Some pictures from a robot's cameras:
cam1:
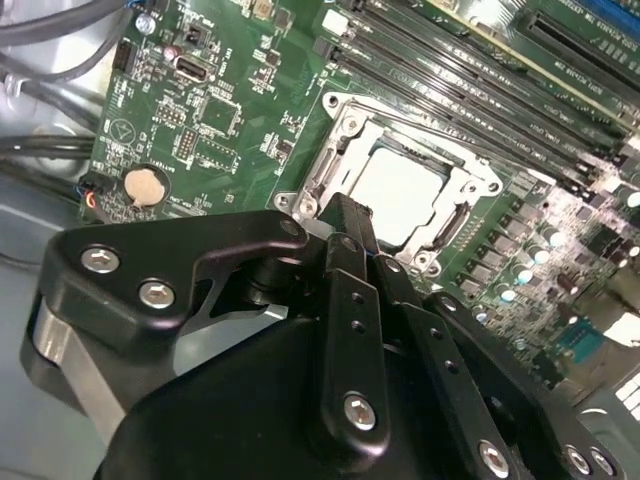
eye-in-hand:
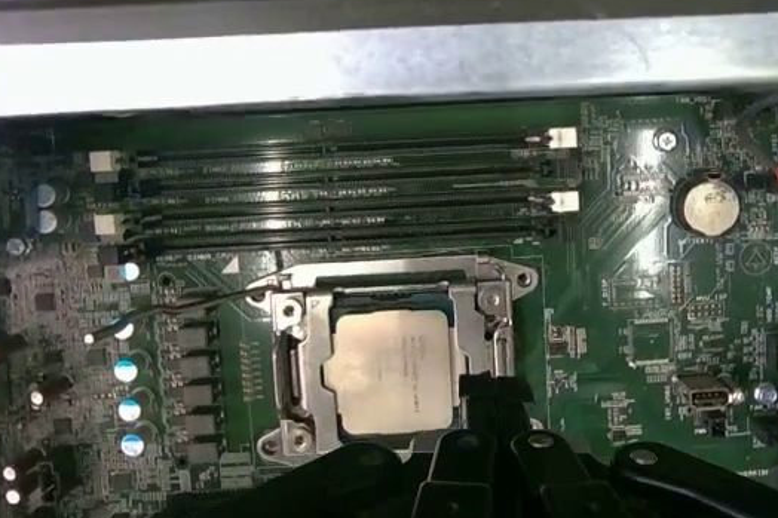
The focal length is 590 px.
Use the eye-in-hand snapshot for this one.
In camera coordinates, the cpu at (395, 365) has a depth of 20 centimeters.
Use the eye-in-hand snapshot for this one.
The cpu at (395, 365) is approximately 5 centimeters in width.
